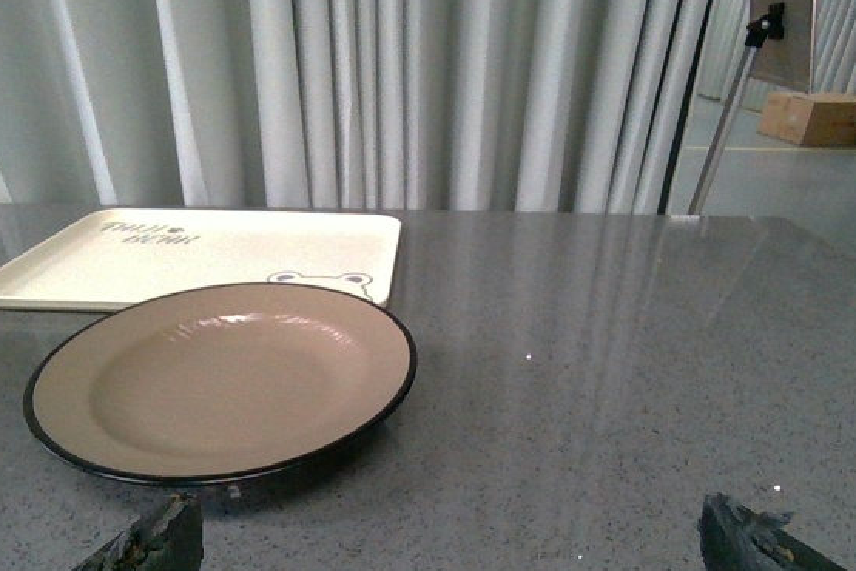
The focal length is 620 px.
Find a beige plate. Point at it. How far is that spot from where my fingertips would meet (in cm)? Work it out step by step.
Where the fingertips would meet: pixel (434, 511), depth ~ 10.0 cm
Beige plate: pixel (219, 381), depth ~ 40.0 cm
Forward = object depth - fingertip depth = 40.0 - 10.0 = 30.0 cm
Right of the fingertips ~ -11.6 cm
Down from the fingertips ~ -1.7 cm
Distance = sqrt(forward**2 + right**2 + down**2) = sqrt(30.0**2 + (-11.6)**2 + (-1.7)**2) = 32.2 cm
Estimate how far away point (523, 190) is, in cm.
80.8
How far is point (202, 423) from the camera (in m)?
0.361
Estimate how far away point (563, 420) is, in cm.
39.9
